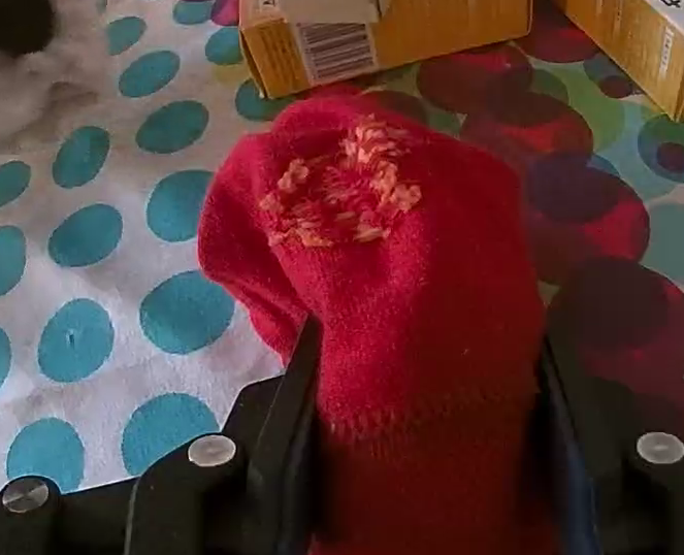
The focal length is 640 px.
### Which has the larger distance to the camera, pixel (442, 397) or pixel (80, 407)? Reply in plain English.
Probably pixel (80, 407).

### Range to pixel (323, 220)? Reply in plain English.
It's 11 cm away.

### Which one is deeper in the image, pixel (234, 322) or pixel (199, 183)? Reply in plain English.
Pixel (199, 183) sits farther back.

